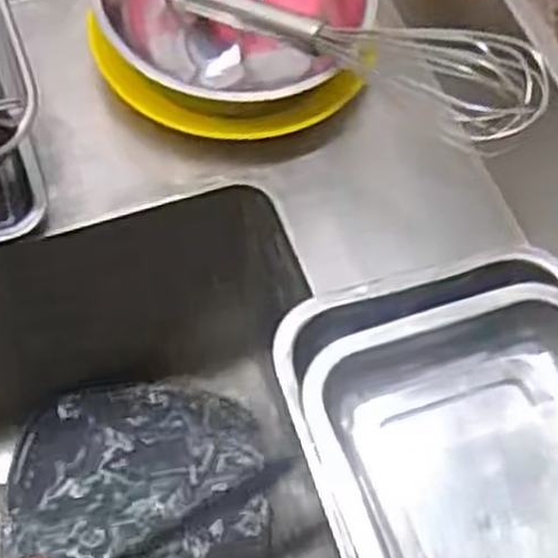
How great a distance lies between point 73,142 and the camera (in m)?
0.643

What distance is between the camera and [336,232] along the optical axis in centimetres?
65.5

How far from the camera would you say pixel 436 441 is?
0.548 m

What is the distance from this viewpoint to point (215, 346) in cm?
87.3

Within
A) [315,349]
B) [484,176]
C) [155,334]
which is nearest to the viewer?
[315,349]

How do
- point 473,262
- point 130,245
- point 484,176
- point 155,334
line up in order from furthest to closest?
point 155,334 → point 130,245 → point 484,176 → point 473,262

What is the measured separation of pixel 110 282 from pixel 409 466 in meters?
0.355

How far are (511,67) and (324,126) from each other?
0.508ft

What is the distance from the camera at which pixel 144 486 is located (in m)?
0.789

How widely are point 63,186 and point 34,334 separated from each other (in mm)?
207

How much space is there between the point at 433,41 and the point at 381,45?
1.47 inches

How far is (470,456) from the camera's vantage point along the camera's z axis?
547 millimetres

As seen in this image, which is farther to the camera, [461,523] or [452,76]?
[452,76]

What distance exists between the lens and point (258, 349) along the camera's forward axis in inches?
34.79

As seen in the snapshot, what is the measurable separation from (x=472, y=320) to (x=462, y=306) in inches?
0.53

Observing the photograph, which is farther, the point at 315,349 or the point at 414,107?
the point at 414,107

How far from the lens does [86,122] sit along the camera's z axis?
2.183 feet

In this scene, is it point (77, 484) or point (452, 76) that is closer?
point (452, 76)

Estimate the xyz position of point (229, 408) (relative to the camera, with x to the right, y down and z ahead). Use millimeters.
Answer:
(-47, 124, 828)

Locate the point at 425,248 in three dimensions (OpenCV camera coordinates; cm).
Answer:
(11.0, -2.2, 65.7)

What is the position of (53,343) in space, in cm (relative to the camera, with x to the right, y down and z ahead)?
(-21.0, 6.1, 80.7)

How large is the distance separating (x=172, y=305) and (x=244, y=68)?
245mm

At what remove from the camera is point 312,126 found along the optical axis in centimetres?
64.7
